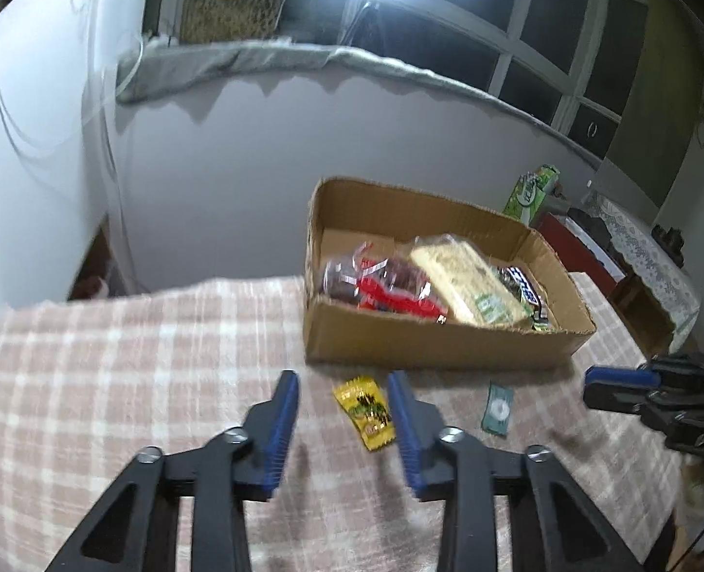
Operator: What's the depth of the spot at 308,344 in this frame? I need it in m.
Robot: 0.187 m
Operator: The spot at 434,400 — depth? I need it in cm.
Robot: 20.0 cm
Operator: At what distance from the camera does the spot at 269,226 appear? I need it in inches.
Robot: 26.3 in
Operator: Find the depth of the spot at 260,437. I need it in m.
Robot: 0.077 m
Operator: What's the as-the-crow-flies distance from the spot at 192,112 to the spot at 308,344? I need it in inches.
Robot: 20.1 in
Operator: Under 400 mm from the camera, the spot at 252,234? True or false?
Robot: False
